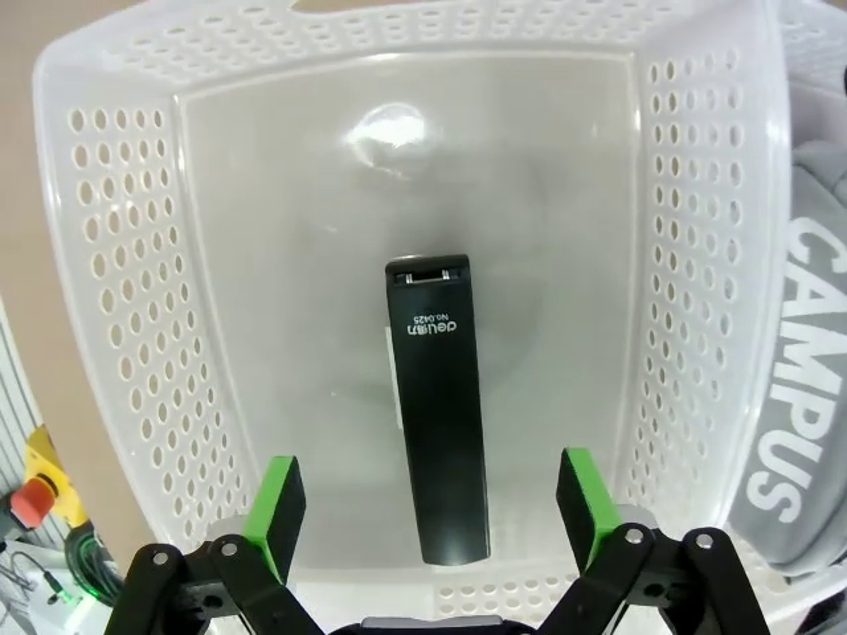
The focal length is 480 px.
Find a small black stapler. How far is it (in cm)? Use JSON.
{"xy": [440, 402], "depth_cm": 16.2}
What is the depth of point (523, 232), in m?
0.185
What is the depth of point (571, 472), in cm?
12.3
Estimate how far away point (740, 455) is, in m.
0.137
